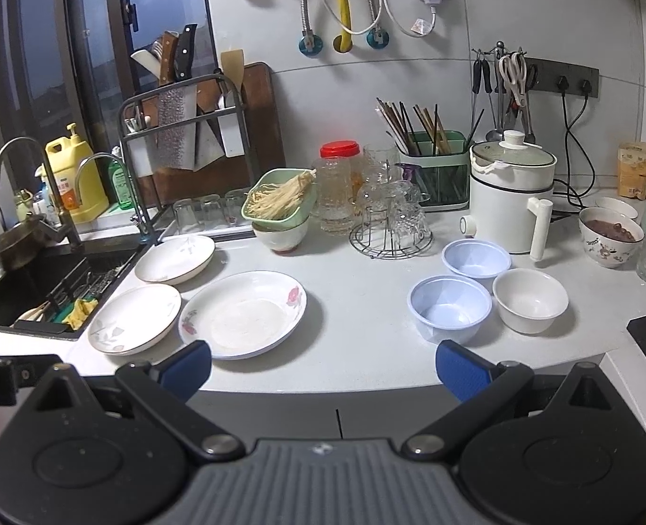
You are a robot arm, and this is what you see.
Find the real distance, not the image one, between the surface at (72, 291) and the surface at (322, 285).
=> About 75 centimeters
How far into the scene is the surface at (544, 92), counting from the camera?
=> About 70 centimeters
Camera-to-surface at (242, 3) range?
=> About 65 centimeters
Please compare the surface at (556, 197) and the surface at (233, 367) and say which is nearer to the camera.
=> The surface at (233, 367)
Looking at this photo, what's the depth of the surface at (322, 285)?
=> About 60 centimeters
Give me the difference in range between the surface at (72, 291) and the surface at (464, 15), the first being farther.
=> About 18 centimeters
